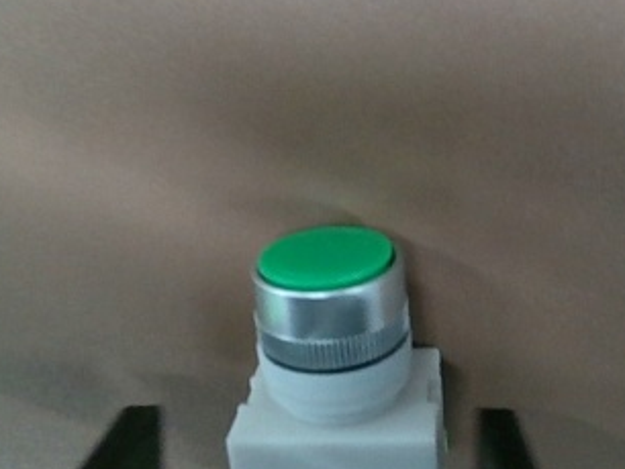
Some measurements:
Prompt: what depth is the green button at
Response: ~6 inches

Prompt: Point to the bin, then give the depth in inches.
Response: Bin not visible

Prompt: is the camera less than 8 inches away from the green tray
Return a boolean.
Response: No green tray in view

